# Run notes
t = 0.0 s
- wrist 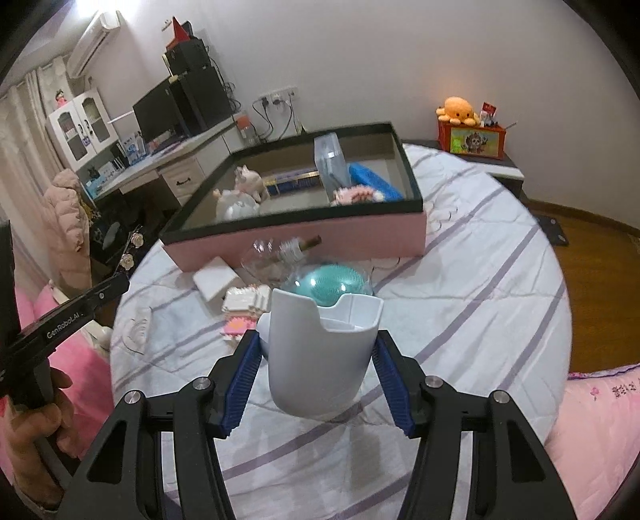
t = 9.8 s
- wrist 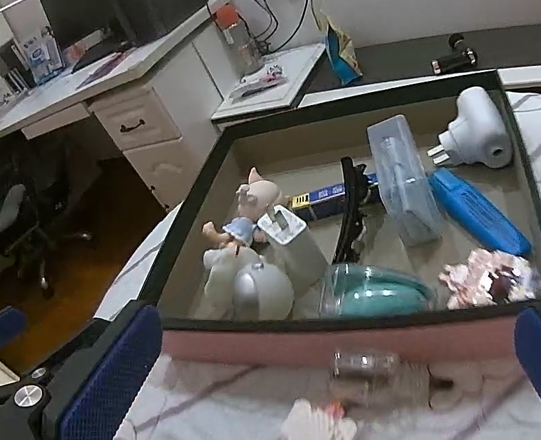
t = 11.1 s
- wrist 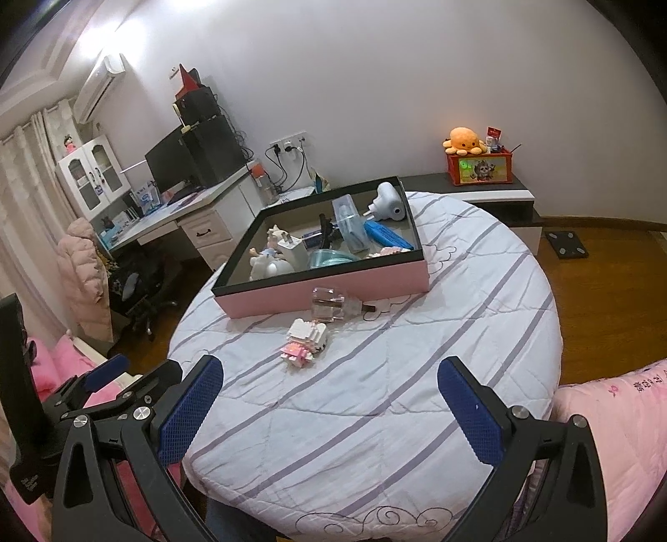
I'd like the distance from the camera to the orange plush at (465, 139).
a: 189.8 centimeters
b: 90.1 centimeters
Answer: b
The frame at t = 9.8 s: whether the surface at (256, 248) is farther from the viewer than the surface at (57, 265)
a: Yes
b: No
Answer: b
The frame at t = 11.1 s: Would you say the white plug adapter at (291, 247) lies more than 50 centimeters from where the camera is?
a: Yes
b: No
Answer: b
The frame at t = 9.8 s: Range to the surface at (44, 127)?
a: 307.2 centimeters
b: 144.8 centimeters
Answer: b
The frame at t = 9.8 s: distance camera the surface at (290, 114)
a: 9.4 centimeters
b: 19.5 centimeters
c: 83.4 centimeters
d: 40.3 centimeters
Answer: d
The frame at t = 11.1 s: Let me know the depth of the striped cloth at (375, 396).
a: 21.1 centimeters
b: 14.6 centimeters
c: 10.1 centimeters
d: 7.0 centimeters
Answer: a
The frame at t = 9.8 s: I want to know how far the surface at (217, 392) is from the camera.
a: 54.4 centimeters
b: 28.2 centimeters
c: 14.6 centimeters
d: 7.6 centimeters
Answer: b
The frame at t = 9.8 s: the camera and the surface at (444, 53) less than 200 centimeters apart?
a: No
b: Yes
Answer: b
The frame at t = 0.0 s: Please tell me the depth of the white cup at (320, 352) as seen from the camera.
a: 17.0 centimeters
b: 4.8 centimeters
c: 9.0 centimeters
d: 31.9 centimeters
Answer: c
